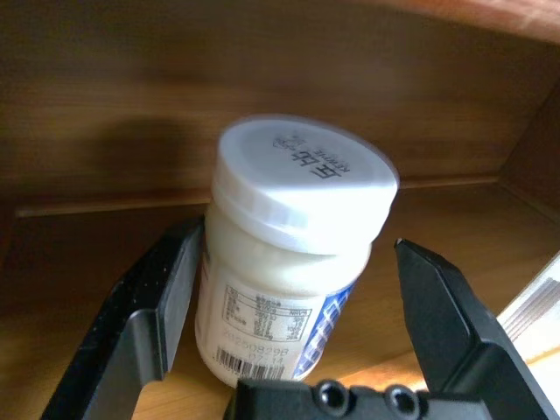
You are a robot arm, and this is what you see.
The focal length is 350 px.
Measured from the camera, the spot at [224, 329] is 11.7 cm away.
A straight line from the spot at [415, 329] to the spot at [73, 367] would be 8.7 cm long.
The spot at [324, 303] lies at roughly 10.6 cm from the camera.
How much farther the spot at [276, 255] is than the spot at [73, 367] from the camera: 3.5 cm.
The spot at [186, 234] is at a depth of 9.9 cm.
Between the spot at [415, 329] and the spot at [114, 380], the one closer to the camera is the spot at [114, 380].
